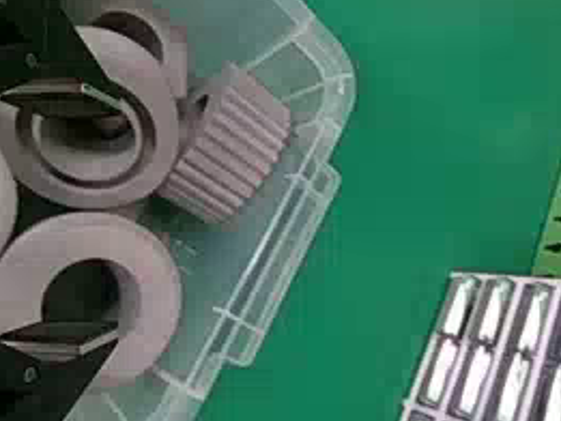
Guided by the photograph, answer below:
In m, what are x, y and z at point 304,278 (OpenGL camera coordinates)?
(0.024, -0.066, -0.451)

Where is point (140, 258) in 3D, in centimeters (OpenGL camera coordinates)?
(-7.7, -2.7, -26.3)

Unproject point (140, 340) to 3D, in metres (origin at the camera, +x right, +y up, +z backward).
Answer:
(-0.076, -0.072, -0.261)

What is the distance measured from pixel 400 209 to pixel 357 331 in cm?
14.7

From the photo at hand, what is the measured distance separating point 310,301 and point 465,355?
178 mm

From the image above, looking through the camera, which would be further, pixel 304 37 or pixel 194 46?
pixel 194 46

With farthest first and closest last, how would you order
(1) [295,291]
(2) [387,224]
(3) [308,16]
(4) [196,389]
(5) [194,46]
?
1. (2) [387,224]
2. (1) [295,291]
3. (5) [194,46]
4. (3) [308,16]
5. (4) [196,389]

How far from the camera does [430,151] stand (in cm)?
55.2

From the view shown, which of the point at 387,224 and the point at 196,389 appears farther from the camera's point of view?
the point at 387,224

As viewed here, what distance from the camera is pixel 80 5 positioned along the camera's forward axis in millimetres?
306

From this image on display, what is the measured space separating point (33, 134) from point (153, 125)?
0.07 m

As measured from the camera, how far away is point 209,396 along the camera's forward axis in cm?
39.5

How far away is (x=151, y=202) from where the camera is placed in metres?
0.37

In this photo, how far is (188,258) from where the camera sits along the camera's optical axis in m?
0.34

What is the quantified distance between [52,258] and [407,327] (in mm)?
392

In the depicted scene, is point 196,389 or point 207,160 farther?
point 207,160

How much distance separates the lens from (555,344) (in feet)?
1.34

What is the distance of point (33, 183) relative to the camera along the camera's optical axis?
0.28m

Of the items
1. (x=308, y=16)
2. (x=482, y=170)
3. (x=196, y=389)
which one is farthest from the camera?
(x=482, y=170)

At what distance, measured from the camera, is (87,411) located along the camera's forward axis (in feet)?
0.80

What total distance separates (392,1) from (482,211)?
0.29 meters

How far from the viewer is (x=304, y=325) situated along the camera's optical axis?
0.45 m

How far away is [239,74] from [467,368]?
36.8 centimetres
